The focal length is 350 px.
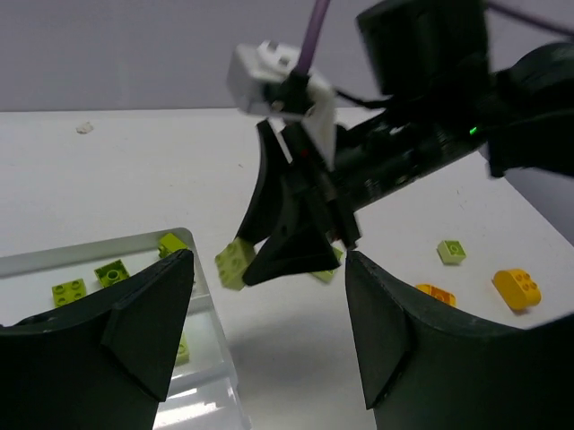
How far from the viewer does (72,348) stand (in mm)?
64

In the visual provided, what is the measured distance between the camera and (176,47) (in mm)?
582

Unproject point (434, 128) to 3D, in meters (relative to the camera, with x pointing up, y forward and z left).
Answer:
(0.059, 0.229, -0.101)

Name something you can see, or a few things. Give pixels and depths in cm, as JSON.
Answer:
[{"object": "tray", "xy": [211, 359], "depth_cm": 39.6}]

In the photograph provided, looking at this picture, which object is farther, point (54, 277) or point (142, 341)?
point (54, 277)

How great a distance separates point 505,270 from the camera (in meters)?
0.555

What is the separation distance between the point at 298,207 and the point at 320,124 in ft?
0.176

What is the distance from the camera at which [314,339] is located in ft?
1.446

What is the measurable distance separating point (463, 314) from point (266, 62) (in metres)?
0.146

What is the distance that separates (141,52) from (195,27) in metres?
0.098

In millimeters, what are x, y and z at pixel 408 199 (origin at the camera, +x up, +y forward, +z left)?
(36, 658, -240)

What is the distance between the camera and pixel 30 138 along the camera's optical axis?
1.777 ft

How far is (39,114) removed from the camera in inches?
22.77

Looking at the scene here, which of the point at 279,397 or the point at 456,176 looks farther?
the point at 456,176

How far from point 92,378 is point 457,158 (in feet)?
0.804

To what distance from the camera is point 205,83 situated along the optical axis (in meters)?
0.652

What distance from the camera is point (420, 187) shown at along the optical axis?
0.689 m

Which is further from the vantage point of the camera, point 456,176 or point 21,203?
point 456,176
